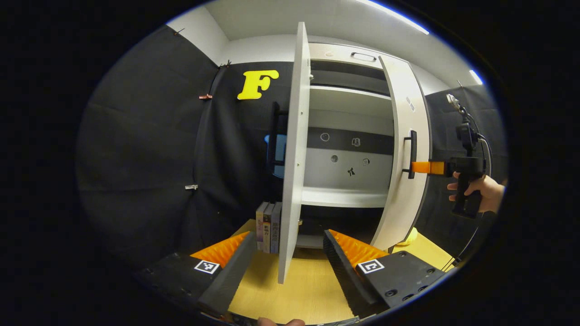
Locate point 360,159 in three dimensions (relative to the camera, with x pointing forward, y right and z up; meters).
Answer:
(0.671, 0.360, 0.033)

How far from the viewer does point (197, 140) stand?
0.797m

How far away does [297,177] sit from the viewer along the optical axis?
250 millimetres

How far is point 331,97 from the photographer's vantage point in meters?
0.520

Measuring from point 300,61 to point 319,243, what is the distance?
1.970ft

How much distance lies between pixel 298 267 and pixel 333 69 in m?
0.944

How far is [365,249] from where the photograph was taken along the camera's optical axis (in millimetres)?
89

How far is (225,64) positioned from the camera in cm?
86.0

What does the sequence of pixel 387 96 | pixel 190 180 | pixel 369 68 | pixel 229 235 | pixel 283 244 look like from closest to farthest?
pixel 283 244 < pixel 369 68 < pixel 387 96 < pixel 190 180 < pixel 229 235

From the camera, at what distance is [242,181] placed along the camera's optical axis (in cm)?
91.5

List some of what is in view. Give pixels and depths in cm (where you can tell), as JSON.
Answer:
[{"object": "white cabinet", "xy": [349, 197], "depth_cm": 50.8}, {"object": "wooden tabletop", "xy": [299, 294]}, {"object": "handle", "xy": [413, 154]}]

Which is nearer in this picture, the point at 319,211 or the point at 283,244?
the point at 283,244

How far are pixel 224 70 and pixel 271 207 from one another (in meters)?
1.211

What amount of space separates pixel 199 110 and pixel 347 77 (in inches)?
36.06

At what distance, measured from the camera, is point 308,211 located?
694 mm

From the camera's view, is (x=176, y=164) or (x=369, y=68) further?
(x=176, y=164)

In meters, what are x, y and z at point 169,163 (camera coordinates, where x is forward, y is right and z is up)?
(0.591, -0.655, 0.013)

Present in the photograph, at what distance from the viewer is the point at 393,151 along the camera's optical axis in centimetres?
63.7
